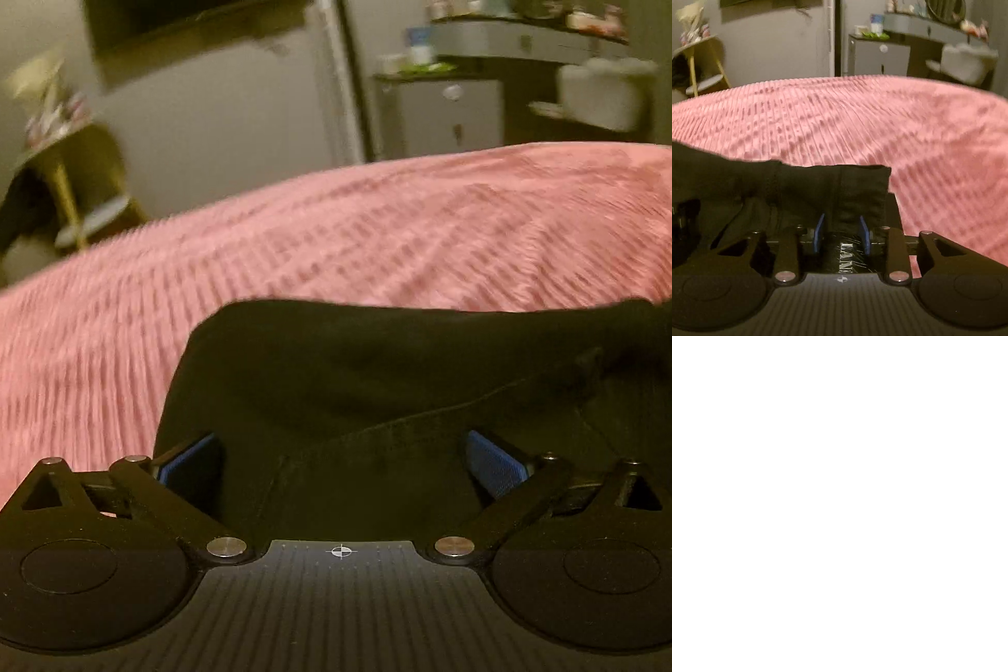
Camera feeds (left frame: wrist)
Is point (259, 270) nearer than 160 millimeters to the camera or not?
Nope
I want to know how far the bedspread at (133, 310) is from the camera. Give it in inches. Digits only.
12.2
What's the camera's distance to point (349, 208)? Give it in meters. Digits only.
0.357
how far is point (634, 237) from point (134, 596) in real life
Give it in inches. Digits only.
15.1
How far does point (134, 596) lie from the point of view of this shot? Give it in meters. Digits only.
0.044
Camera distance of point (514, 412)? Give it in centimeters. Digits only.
13.8
